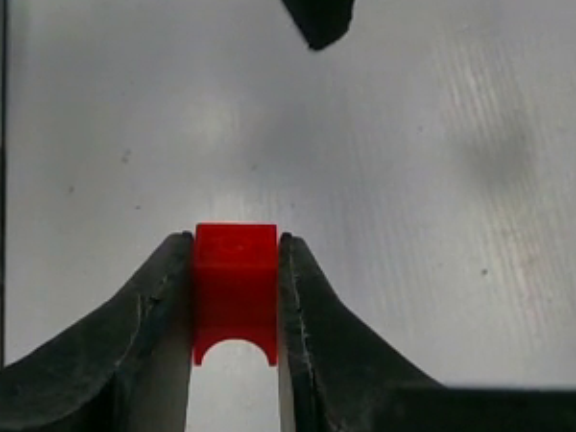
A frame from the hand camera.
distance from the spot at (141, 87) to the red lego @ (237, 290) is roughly 38.8 centimetres
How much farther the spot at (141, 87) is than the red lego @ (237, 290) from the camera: 36.6 centimetres.
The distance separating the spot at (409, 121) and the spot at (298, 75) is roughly 7.5 centimetres.
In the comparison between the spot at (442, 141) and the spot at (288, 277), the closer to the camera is the spot at (288, 277).
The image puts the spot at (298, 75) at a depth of 45.5 centimetres.
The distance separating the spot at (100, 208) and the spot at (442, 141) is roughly 20.8 centimetres.
